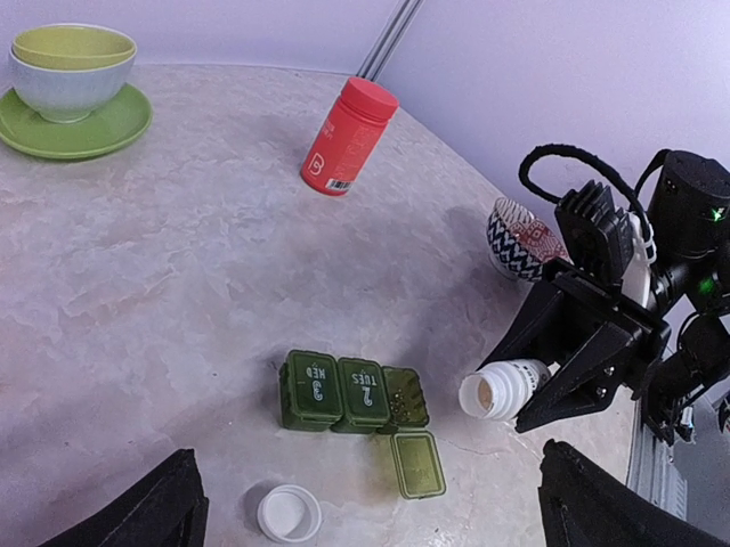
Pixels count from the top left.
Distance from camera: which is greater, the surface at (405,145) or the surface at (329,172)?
The surface at (405,145)
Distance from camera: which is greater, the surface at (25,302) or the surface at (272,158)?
The surface at (272,158)
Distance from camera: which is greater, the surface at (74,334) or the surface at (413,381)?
The surface at (413,381)
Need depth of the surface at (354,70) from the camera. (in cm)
Roughly 77 cm
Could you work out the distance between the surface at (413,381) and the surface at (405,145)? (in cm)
Roughly 42 cm
